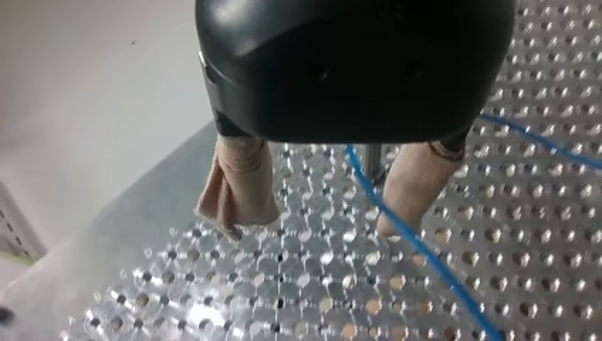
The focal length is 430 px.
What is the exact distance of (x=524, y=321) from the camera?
0.779 ft

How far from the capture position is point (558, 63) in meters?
0.300

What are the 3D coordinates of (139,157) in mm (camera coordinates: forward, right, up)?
(1132, -435, 70)

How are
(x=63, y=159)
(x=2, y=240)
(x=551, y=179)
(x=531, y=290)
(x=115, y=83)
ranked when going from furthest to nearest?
(x=115, y=83) → (x=63, y=159) → (x=2, y=240) → (x=551, y=179) → (x=531, y=290)

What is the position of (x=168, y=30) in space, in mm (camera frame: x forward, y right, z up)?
(1289, -410, 456)

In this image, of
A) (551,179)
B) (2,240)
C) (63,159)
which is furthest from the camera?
(63,159)

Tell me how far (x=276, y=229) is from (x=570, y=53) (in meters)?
0.238

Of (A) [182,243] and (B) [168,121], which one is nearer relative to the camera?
(A) [182,243]

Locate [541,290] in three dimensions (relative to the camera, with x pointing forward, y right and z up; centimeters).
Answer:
(24.3, 13.2, -6.0)

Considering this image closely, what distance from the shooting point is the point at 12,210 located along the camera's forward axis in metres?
1.108

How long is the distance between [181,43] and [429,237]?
3.870ft

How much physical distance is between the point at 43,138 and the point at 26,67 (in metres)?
0.278

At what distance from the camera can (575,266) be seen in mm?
246

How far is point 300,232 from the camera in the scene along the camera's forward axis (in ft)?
0.899

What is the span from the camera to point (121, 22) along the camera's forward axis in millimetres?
1326

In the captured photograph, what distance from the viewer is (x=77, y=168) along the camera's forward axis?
44.83 inches

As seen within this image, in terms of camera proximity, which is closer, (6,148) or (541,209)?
(541,209)

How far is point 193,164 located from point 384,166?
5.17 inches

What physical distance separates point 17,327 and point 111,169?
92.5cm

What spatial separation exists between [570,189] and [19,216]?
4.011 feet

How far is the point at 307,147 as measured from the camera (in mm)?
297

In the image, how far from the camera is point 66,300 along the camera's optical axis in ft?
0.897

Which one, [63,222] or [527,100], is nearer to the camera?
[527,100]
